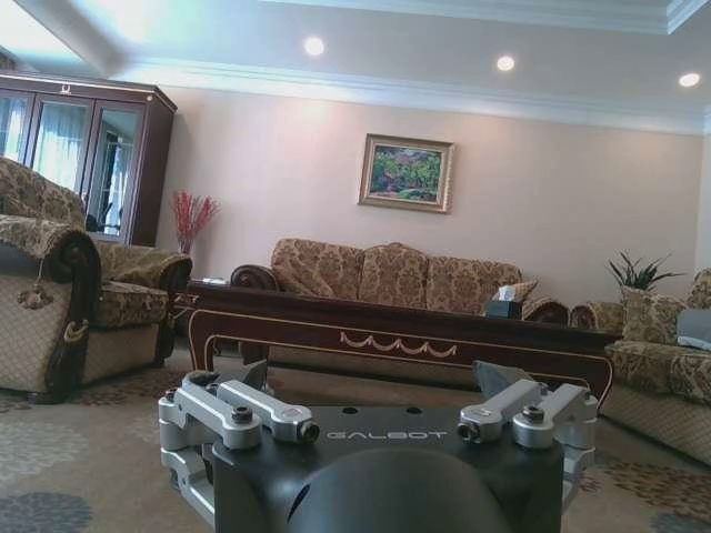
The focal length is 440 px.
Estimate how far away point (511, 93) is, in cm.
387.7
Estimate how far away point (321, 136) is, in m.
3.927
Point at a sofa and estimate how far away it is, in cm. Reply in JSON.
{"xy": [390, 278], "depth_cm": 350.3}
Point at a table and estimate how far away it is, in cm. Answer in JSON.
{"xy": [390, 329], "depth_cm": 168.6}
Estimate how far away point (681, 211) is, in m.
3.758
